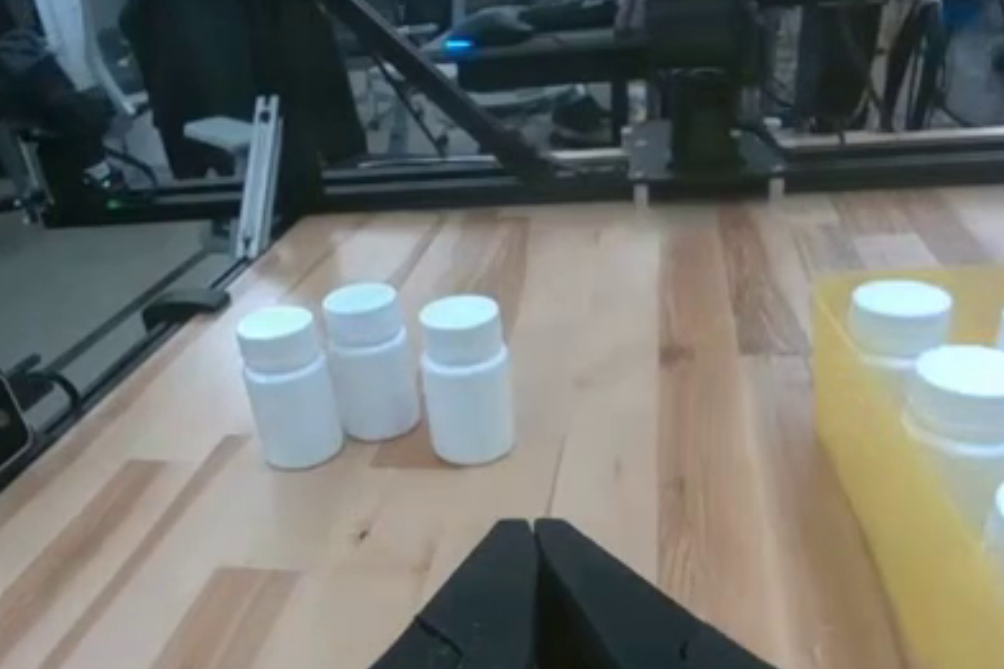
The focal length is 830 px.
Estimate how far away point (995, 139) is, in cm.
68.7
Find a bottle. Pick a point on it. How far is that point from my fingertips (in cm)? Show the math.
Where the fingertips would meet: pixel (538, 549), depth ≈ 10.9 cm
Bottle: pixel (287, 376), depth ≈ 37.5 cm
Forward = object depth - fingertip depth = 37.5 - 10.9 = 26.6 cm
Right of the fingertips ≈ -8.8 cm
Down from the fingertips ≈ -3.3 cm
Straight-line distance = √(forward² + right² + down²) = √(26.6² + (-8.8)² + (-3.3)²) = 28.2 cm
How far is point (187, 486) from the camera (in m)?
0.40
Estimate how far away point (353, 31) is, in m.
0.71
